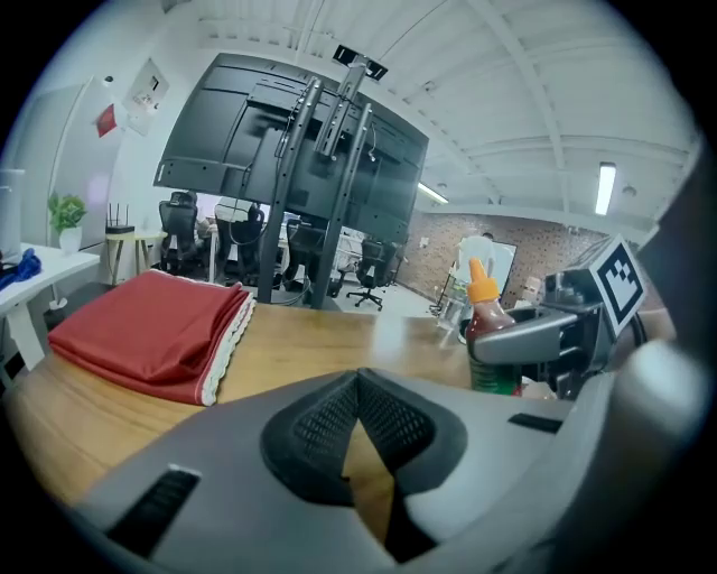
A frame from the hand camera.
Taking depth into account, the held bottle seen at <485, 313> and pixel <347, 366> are 22.9 centimetres apart.
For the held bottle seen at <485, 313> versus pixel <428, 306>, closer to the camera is the held bottle seen at <485, 313>.
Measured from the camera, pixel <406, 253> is 577.6 centimetres away.
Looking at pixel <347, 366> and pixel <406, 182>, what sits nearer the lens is pixel <347, 366>.
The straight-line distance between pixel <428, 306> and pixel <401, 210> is 361.1 centimetres.
